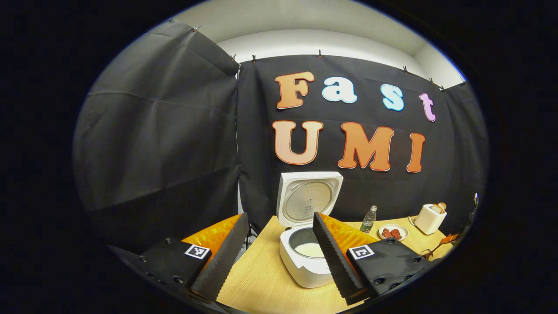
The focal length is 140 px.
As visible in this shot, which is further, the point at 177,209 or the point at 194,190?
the point at 194,190

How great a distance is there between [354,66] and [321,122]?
0.61m

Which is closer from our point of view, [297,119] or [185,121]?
[185,121]

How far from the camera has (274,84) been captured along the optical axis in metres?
0.87

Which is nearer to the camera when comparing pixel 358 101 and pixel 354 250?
pixel 354 250

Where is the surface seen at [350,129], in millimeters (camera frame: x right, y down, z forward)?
(424, -188, 737)

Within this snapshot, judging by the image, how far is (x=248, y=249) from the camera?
19.12 inches

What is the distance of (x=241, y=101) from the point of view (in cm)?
93.9

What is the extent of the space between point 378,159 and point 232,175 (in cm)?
95.8

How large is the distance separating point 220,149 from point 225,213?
48.0 centimetres

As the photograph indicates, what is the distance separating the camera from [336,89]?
0.75m

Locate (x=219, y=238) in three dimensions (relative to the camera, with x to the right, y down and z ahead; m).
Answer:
(-0.048, 0.075, 0.089)

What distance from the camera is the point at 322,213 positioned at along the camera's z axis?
0.47 m

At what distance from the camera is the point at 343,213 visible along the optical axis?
765 millimetres

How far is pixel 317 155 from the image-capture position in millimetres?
810

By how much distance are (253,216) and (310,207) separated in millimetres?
745

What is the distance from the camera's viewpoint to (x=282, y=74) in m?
0.85
